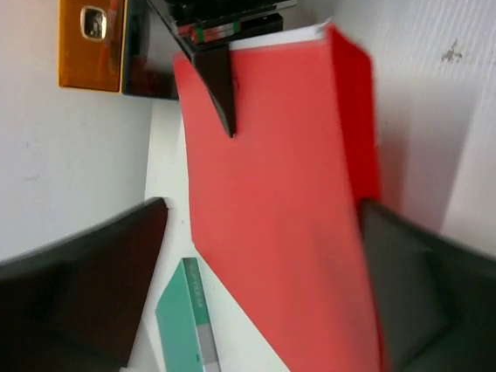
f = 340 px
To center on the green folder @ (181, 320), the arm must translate left.
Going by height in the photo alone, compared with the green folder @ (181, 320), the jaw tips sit higher.
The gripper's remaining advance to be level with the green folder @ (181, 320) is 4.0 centimetres.
